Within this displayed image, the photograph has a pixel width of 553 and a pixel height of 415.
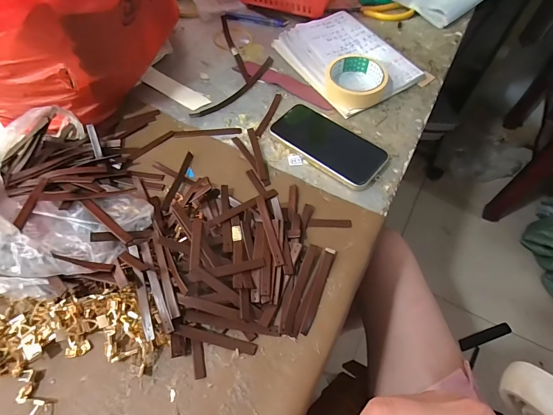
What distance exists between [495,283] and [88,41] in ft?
4.177

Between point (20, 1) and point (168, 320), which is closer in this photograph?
point (168, 320)

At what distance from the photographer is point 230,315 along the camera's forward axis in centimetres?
31.7

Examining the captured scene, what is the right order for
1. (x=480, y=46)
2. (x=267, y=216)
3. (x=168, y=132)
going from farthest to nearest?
(x=480, y=46) > (x=168, y=132) > (x=267, y=216)

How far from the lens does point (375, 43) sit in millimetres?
553

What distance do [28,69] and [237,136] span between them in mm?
264

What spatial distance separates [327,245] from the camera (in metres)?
0.377

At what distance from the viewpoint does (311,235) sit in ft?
1.265

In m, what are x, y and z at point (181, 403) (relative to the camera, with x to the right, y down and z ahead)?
(-0.086, 0.177, 0.297)

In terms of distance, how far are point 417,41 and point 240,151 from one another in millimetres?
395

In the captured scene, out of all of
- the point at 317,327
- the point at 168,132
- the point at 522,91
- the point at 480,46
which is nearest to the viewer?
the point at 317,327

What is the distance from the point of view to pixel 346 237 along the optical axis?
14.95 inches

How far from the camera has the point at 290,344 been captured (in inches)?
12.67

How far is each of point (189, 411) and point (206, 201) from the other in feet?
0.728

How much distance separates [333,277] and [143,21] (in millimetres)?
428

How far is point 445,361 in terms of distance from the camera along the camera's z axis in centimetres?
46.0

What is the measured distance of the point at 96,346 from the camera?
32.3cm

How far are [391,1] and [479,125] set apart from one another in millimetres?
877

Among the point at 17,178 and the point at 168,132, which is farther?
the point at 168,132

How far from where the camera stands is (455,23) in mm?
604

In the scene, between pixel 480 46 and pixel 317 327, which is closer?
pixel 317 327

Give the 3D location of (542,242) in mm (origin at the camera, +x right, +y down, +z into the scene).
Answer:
(850, 112, 1046)

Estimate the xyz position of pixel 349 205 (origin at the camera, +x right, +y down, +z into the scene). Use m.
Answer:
(0.090, -0.003, 0.404)
